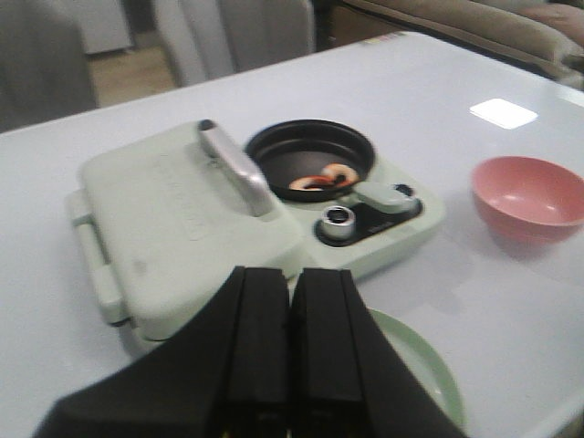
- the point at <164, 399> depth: 0.063 m.
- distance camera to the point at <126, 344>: 0.437 m.
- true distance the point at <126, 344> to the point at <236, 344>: 0.401 m.
